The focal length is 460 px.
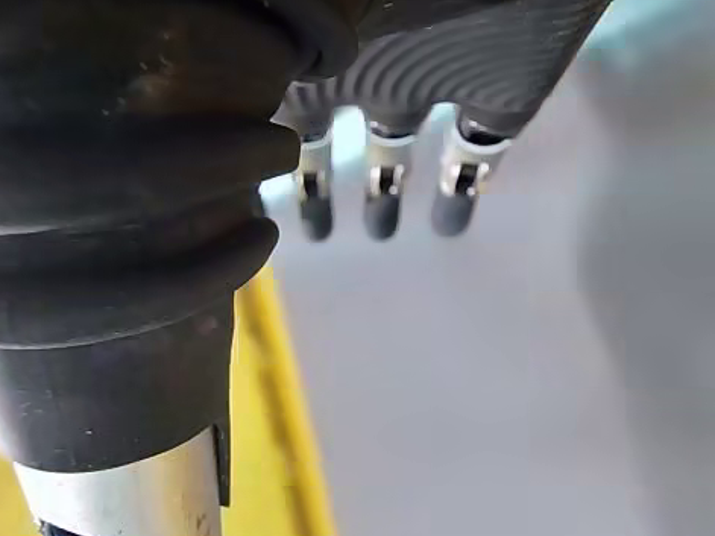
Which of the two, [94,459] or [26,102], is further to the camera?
[94,459]

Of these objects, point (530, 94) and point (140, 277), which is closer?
point (140, 277)

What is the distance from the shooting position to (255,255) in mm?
69

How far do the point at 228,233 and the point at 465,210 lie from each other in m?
0.156

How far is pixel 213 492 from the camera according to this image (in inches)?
3.18

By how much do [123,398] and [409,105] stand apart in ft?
0.255

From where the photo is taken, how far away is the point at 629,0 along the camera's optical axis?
63.4 centimetres

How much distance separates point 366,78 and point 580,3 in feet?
0.115

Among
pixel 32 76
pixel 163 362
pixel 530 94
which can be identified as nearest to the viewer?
pixel 32 76

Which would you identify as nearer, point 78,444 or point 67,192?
point 67,192

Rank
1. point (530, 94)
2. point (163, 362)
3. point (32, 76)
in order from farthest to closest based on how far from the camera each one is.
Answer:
point (530, 94) > point (163, 362) > point (32, 76)

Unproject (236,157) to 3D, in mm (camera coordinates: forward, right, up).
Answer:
(60, -16, 15)

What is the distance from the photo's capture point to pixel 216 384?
0.073 metres

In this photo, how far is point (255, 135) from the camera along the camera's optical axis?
0.062 metres

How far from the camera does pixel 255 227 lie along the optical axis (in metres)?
0.068

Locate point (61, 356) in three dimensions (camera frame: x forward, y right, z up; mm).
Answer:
(61, -42, -12)

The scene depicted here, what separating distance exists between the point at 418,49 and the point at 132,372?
2.73 inches

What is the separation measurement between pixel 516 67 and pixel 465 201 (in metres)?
0.111

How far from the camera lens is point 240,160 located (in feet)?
0.197

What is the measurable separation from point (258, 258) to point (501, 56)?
5.1 cm

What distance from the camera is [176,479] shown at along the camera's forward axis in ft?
0.253

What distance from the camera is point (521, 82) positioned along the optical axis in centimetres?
9.1

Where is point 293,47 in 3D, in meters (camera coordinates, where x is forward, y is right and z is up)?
(0.054, -0.008, 0.026)
